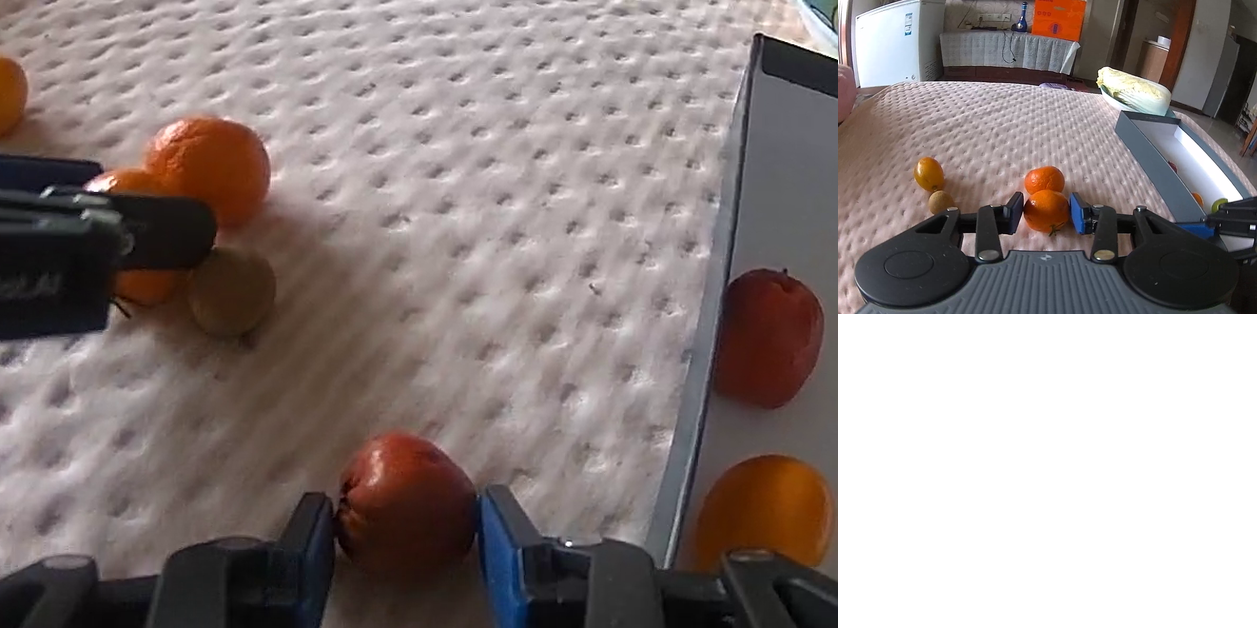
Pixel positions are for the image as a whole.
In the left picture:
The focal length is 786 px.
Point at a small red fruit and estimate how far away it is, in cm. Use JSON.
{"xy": [406, 507], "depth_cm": 13.4}
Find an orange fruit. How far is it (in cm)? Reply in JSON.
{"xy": [766, 512], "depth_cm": 14.6}
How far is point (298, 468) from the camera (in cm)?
18.8
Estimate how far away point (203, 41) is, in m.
0.33
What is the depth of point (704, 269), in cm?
23.7
